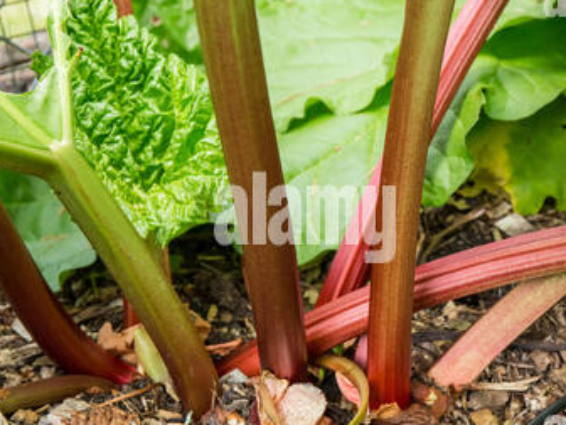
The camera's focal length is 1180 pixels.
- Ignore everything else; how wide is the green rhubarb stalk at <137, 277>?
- 2.5 centimeters
